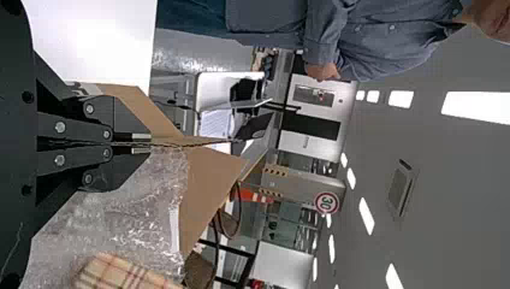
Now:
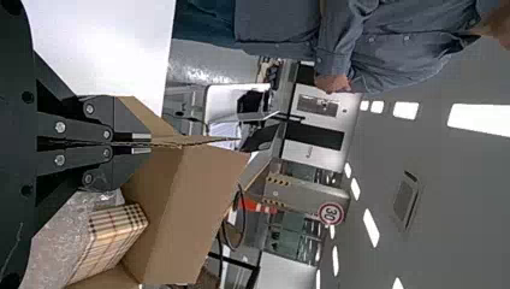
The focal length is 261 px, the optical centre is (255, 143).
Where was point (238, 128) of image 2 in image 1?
[232, 116]
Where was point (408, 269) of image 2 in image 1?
[402, 255]
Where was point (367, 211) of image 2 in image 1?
[362, 200]
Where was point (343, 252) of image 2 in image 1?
[339, 240]
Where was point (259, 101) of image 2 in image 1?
[252, 89]
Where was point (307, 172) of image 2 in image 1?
[303, 163]
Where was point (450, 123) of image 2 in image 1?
[444, 111]
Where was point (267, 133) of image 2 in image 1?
[261, 121]
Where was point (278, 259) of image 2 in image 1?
[276, 248]
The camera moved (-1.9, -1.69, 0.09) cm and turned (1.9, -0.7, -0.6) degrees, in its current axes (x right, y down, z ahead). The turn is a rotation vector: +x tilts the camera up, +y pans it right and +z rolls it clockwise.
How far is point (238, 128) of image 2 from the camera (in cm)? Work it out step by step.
In image 1: (232, 116)
Lens distortion: small
Without the rotation = (232, 116) rotated by (-1.9, 0.7, 0.6) degrees = (236, 125)
Shift in y = 125 - 128 = -3 px, too small to triangulate
Depth by eye ≈ 145.1 cm
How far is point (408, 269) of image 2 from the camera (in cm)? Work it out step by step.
In image 1: (402, 255)
Lens distortion: small
Without the rotation = (402, 255) rotated by (-1.9, 0.7, 0.6) degrees = (407, 268)
Shift in x = 407 - 408 = -1 px, too small to triangulate
Depth by eye ≈ 338.1 cm
